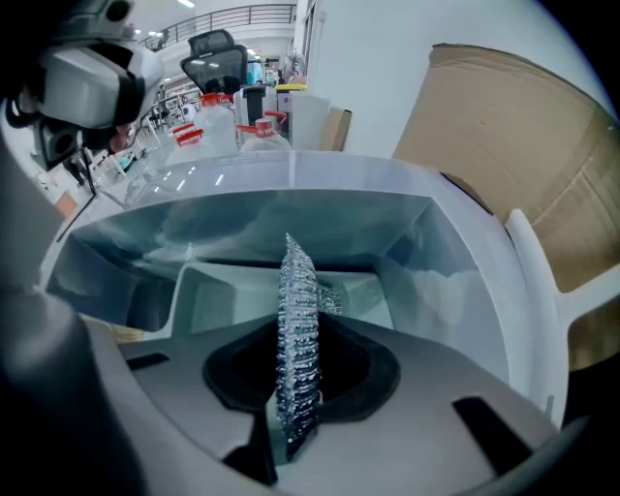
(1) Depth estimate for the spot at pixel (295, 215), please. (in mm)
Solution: 86
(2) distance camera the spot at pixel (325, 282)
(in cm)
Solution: 15.3
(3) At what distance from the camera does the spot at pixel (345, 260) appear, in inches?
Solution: 5.7
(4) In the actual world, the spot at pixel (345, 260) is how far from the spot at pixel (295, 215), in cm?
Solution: 8.2
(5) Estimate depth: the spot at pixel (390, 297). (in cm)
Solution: 13.8
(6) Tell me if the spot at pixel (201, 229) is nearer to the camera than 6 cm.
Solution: no
